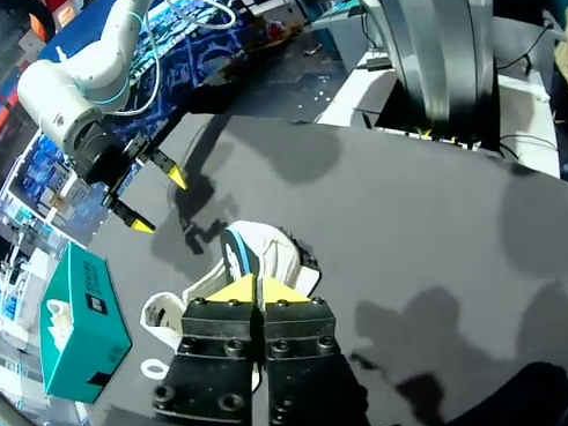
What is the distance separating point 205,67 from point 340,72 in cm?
142.0

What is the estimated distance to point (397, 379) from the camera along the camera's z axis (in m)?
0.202

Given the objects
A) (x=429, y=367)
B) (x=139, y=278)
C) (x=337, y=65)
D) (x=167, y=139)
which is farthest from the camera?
(x=337, y=65)

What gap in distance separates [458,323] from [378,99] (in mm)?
745

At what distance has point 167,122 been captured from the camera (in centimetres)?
209.6

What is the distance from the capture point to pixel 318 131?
1.504ft

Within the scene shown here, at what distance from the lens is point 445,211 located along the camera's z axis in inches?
10.51

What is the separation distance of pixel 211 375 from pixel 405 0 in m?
0.610

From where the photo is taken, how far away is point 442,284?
23.1 cm

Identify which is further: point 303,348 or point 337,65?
point 337,65

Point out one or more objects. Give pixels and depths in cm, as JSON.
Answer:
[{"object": "sneaker", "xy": [256, 253], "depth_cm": 24.8}]

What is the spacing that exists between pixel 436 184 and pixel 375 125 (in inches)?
18.38

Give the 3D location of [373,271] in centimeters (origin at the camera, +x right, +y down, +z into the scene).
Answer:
(11.0, 7.4, 28.4)

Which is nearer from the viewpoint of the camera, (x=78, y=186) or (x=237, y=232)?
(x=237, y=232)

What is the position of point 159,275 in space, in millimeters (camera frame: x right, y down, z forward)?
(-267, 142, 471)

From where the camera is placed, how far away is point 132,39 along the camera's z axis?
0.341 m

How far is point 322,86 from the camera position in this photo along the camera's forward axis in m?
1.869

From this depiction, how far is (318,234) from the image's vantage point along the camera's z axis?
1.145 feet
